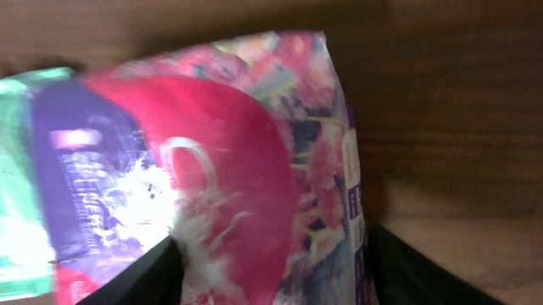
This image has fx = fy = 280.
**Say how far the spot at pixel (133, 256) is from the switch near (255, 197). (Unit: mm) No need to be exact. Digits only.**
switch not found

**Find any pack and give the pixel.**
(237, 161)

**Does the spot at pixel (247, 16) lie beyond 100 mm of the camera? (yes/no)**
yes

